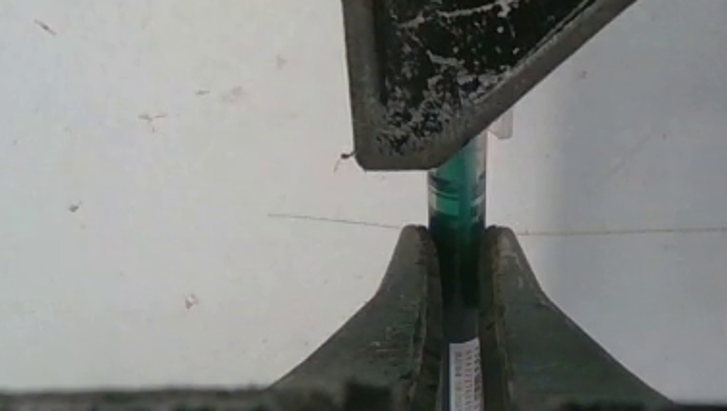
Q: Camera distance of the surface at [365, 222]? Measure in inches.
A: approximately 10.7 inches
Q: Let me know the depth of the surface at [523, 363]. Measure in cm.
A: approximately 8.6 centimetres
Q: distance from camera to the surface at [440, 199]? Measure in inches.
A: approximately 5.4 inches
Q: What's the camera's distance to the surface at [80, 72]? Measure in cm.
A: approximately 25.6 centimetres
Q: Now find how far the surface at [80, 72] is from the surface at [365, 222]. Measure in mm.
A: approximately 97 millimetres
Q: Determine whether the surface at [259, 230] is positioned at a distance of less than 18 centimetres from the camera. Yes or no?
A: no
